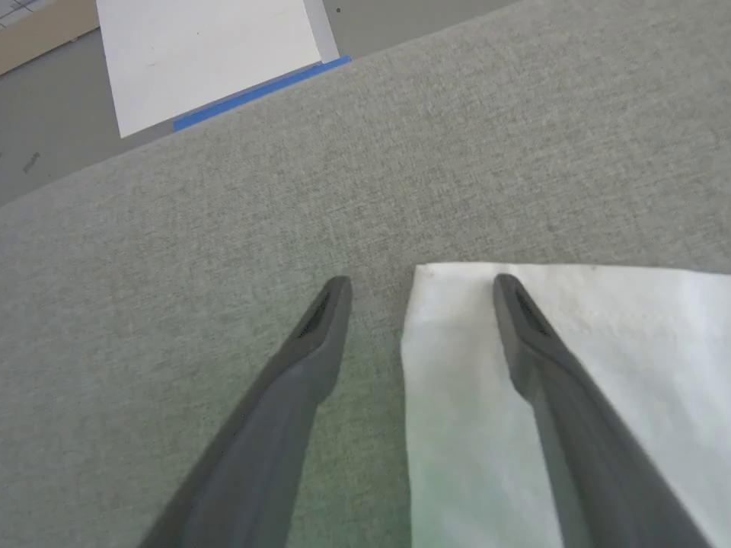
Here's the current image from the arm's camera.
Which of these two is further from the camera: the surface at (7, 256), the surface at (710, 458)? The surface at (7, 256).
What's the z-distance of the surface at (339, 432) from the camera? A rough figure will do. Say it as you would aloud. One hundred five millimetres.
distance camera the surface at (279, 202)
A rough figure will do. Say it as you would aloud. One hundred nineteen millimetres.
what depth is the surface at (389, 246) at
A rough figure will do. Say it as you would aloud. One hundred ten millimetres.
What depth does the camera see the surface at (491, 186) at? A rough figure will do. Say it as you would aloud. One hundred three millimetres.
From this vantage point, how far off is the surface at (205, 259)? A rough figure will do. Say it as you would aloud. One hundred twenty-one millimetres.
